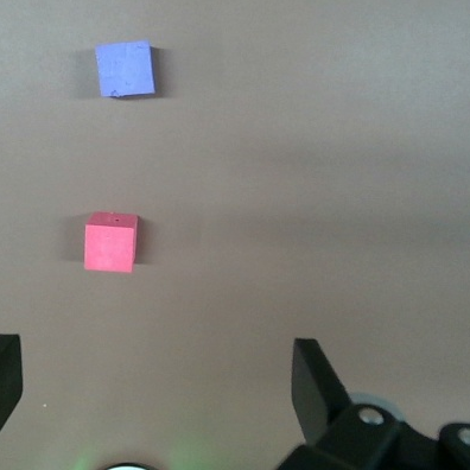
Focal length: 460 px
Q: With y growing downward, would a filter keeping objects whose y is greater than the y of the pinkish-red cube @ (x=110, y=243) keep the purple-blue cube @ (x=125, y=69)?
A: no
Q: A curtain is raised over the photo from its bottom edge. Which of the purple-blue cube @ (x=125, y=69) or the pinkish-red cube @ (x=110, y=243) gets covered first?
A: the pinkish-red cube
